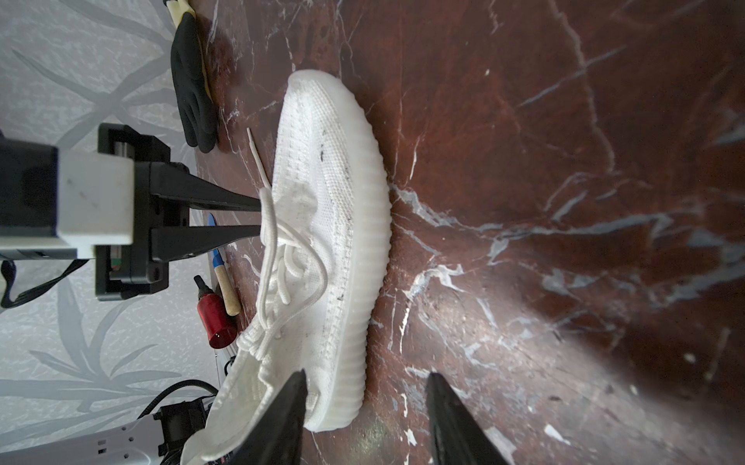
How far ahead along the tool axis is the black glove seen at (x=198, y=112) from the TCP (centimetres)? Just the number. 36.0
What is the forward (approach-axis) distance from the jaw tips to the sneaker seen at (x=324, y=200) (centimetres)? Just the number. 7.9
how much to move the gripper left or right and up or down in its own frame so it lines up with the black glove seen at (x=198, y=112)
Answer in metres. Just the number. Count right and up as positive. -0.238, 0.065
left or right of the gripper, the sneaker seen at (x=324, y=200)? left
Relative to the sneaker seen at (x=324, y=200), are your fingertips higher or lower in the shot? lower
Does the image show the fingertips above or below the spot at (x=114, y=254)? below
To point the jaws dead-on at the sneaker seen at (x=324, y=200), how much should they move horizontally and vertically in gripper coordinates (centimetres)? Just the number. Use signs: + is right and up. -2.0, 3.6
